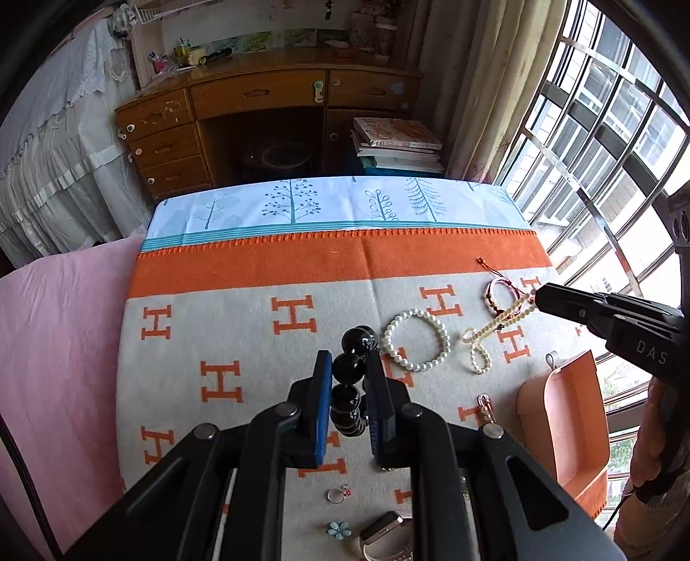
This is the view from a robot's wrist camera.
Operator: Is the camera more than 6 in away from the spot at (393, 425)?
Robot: no
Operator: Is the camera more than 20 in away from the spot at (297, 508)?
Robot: no
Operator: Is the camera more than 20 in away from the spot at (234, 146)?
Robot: yes
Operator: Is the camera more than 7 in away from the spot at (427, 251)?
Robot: yes
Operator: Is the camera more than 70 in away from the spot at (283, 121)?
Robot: no
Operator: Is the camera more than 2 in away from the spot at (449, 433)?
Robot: yes
